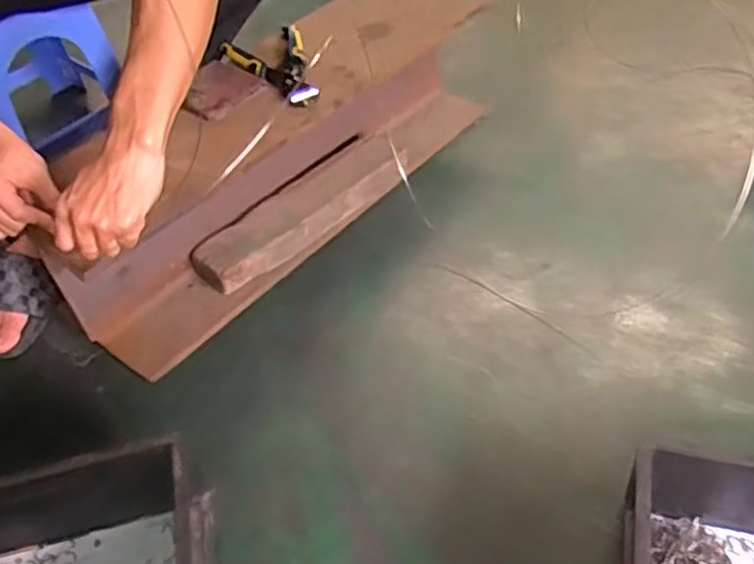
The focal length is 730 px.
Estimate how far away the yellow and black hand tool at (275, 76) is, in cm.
97.4
